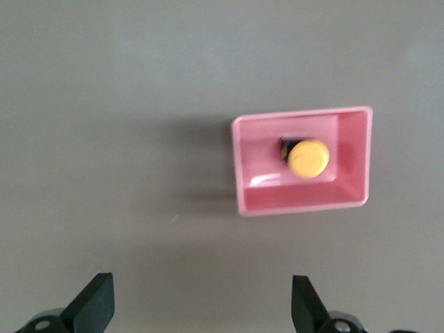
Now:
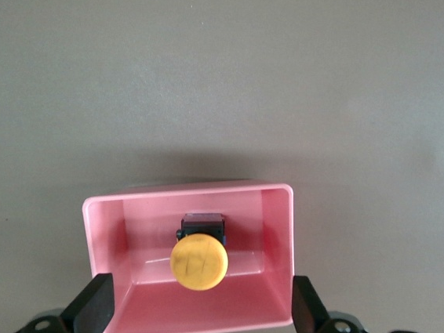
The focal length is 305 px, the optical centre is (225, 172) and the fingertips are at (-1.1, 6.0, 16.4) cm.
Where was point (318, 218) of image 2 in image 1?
[377, 140]
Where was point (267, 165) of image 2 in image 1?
[342, 99]
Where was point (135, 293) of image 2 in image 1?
[251, 191]
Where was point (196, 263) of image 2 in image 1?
[308, 159]
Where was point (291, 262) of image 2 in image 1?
[367, 164]
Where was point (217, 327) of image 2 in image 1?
[314, 206]
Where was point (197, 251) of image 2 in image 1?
[309, 150]
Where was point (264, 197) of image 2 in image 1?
[341, 121]
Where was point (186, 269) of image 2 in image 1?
[300, 163]
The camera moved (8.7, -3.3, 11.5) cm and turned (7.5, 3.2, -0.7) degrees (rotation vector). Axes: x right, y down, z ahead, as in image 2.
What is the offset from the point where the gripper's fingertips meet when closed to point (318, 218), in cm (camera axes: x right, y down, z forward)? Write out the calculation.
In image 1: (377, 140)
Lens distortion: small
With the camera's turn undone = (377, 140) rotated by (-7.5, -3.2, 0.7) degrees = (356, 182)
Disparity in x = 356 − 318 = 38 px
Pixels from centre = 356 − 225 = 131 px
Depth = (focal length × move right − pixels from centre × move ahead) ÷ disparity = (305 × 8.7 − 131 × 11.5) ÷ 38 = (2653.5 − 1506.5) ÷ 38 = 1147 ÷ 38 = 30.2 cm
Right of the camera = (x − centre x) × depth ÷ focal length = (318 − 225) × 30.2 ÷ 305 = 9.2 cm
Down from the camera = (y − centre y) × depth ÷ focal length = (218 − 172) × 30.2 ÷ 305 = 4.6 cm
From the fingertips = (right, down, depth) − fingertips = (9.2, 4.6, 30.2) − (-1.1, 6.0, 16.4) = (10.3, -1.4, 13.8) cm
Between the fingers? no
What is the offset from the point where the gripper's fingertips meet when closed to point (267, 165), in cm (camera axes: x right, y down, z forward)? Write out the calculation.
In image 1: (342, 99)
Lens distortion: small
With the camera's turn undone = (342, 99) rotated by (-7.5, -3.2, 0.7) degrees = (321, 142)
Disparity in x = 321 − 267 = 54 px
Pixels from centre = 321 − 225 = 96 px
Depth = (focal length × move right − pixels from centre × move ahead) ÷ disparity = (305 × 8.7 − 96 × 11.5) ÷ 54 = (2653.5 − 1104) ÷ 54 = 1549.5 ÷ 54 = 28.7 cm
Right of the camera = (x − centre x) × depth ÷ focal length = (267 − 225) × 28.7 ÷ 305 = 4.0 cm
Down from the camera = (y − centre y) × depth ÷ focal length = (165 − 172) × 28.7 ÷ 305 = -0.7 cm
From the fingertips = (right, down, depth) − fingertips = (4.0, -0.7, 28.7) − (-1.1, 6.0, 16.4) = (5.1, -6.7, 12.3) cm
Between the fingers? no
